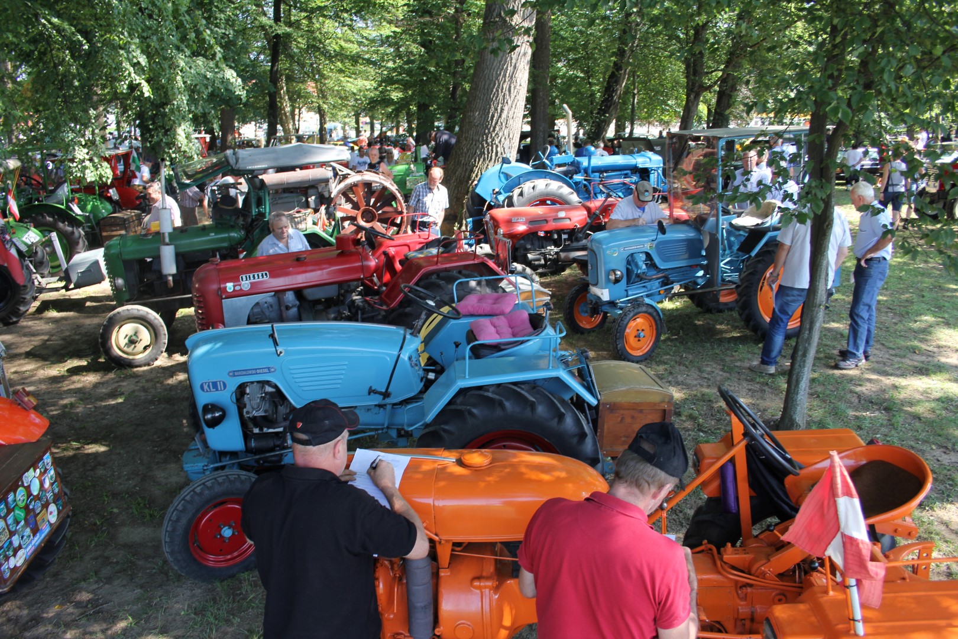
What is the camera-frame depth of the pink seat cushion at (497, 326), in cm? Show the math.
Edges: (474, 334), (529, 320)
Actual span across the view ≈ 34.5 cm
Span in the image = √((529 - 474)² + (334 - 320)²) = 57 px
Focal length ≈ 680 px
Depth = focal length × actual span / span in the image = 680 × 34.5 / 57 = 411.6 cm
